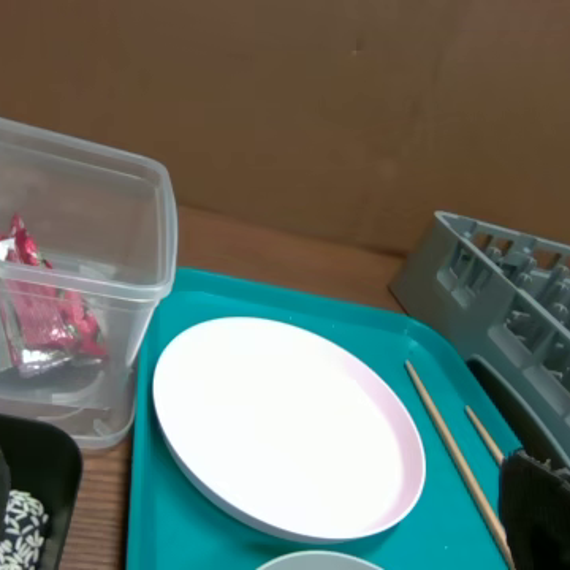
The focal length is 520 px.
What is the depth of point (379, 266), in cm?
66.0
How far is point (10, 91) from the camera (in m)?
0.523
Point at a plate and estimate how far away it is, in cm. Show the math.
Pixel: (288, 426)
Endpoints: (157, 367), (419, 498)
Apparent size = sqrt((419 - 157)^2 + (498 - 367)^2) = 293 px
Real size: about 18.0 cm
Depth = focal length * real size / apparent size = 520 * 18.0 / 293 = 31.9 cm
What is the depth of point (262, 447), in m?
0.326
